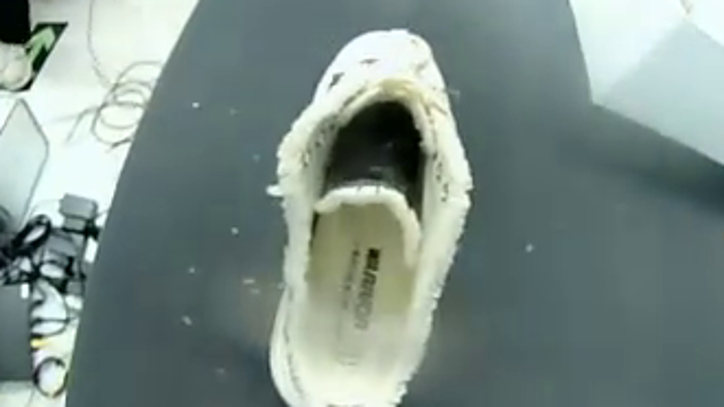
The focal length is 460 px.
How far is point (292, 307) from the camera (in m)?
0.22
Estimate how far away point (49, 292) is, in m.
0.73
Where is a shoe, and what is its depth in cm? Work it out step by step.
Pixel: (375, 182)
Edges: (287, 231), (460, 231)
Size in the image = 460 - 287 = 173 px
Real size ≈ 8.0 cm
Distance = focal length · real size / size in the image = 460 · 8.0 / 173 = 21.3 cm
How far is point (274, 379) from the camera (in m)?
0.25
